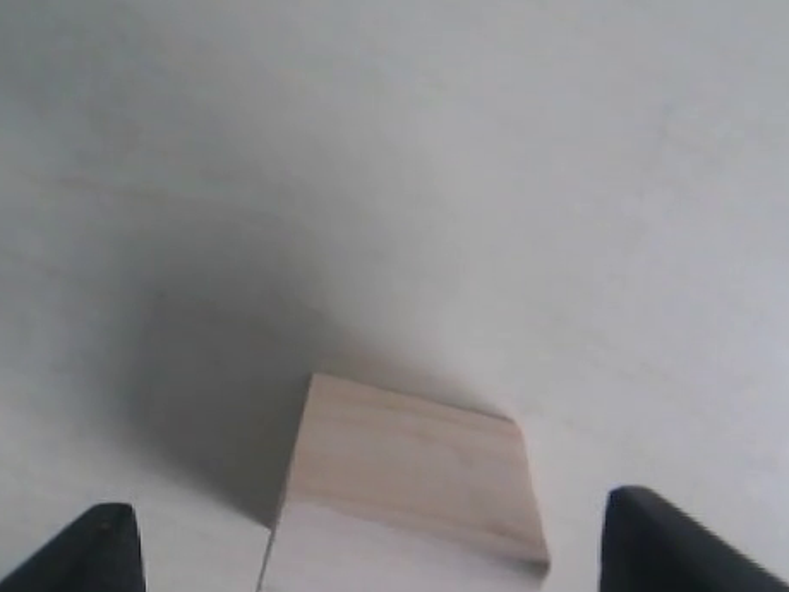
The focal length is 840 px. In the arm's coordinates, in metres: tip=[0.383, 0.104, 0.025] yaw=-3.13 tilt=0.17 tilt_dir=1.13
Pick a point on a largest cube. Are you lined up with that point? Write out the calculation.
Largest cube: pixel (407, 561)
Where the gripper would land: (369, 542)
Gap right in the image ≈ 0.006 m
Gap up in the image ≈ -0.003 m
Image right, in the arm's axes = (cos(yaw), sin(yaw)) = (cos(-3.13), sin(-3.13)) = (-1.000, -0.012)
Image up, in the arm's axes = (-sin(yaw), cos(yaw)) = (0.012, -1.000)
Move = gap right · image right + gap up · image up = 0.006 · (-1.000, -0.012) + (-0.003) · (0.012, -1.000) = (-0.006, 0.003) m
Target = tip + move = (0.383, 0.104) + (-0.006, 0.003) = (0.377, 0.107) m
Distance to move = √((-0.006)² + 0.003²) = 0.007 m
Lined up (within 0.02 m)? 0.007 < 0.02, so yes
